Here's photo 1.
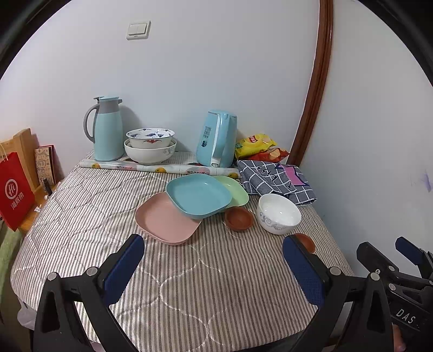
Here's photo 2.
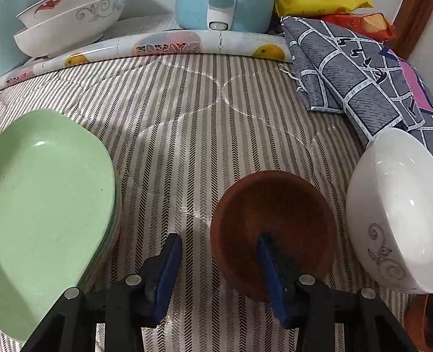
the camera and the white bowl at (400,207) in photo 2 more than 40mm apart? yes
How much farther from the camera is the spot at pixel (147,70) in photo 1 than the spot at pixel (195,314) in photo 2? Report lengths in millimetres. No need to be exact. 388mm
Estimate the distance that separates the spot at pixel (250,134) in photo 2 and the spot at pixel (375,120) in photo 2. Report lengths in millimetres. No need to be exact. 107mm
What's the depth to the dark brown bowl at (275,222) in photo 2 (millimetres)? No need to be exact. 122mm
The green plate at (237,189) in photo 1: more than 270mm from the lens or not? yes
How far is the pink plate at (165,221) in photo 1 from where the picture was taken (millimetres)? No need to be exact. 372mm
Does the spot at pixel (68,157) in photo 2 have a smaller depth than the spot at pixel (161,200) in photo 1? yes
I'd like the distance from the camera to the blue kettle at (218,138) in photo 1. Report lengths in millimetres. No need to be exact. 493mm
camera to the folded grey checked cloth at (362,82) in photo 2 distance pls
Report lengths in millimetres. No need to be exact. 139mm
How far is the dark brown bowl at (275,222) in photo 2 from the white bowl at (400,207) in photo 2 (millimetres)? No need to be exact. 76mm
